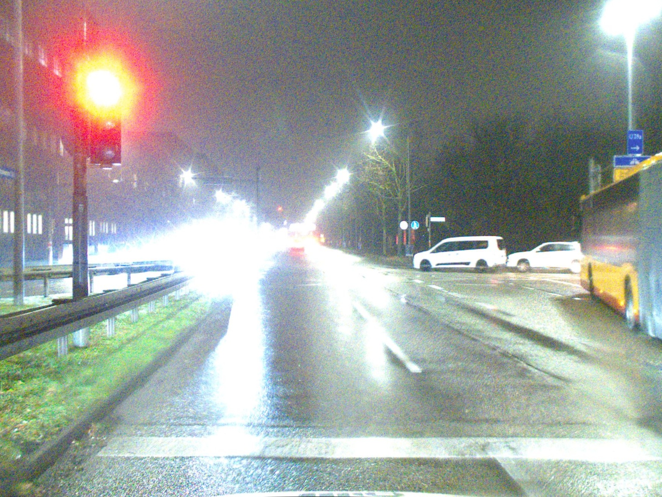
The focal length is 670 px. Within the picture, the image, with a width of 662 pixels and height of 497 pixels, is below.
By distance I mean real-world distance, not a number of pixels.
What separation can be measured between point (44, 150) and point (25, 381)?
62.2 metres

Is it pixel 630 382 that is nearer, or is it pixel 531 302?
pixel 630 382

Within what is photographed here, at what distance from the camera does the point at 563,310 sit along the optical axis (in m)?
15.6

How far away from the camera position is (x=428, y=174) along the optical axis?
53.0 metres

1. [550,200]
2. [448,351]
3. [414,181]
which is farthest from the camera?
[550,200]

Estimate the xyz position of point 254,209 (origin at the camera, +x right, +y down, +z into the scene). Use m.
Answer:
(-4.83, -2.34, 42.05)

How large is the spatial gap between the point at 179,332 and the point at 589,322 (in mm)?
8075

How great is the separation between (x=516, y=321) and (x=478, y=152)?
2287 inches

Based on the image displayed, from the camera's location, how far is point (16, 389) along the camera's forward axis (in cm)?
579

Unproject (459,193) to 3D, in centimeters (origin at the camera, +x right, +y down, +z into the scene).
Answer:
(1453, -596, 7587)

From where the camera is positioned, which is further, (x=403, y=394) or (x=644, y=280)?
(x=644, y=280)

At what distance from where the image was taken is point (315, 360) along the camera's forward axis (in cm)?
891

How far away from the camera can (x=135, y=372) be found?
7.16 meters

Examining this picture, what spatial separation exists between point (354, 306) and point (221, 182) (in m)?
30.6

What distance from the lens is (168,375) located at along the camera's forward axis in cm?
779

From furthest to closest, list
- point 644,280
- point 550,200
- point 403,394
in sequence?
point 550,200 → point 644,280 → point 403,394

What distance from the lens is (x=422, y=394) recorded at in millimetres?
7027

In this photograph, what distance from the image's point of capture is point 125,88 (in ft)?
28.2

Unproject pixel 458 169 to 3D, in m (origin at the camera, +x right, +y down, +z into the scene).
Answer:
(14.20, -8.45, 74.87)

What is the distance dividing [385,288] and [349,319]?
330 inches

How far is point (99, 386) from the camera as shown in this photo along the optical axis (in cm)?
625

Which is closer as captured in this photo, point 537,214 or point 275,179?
point 275,179

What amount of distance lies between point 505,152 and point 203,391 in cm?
6688
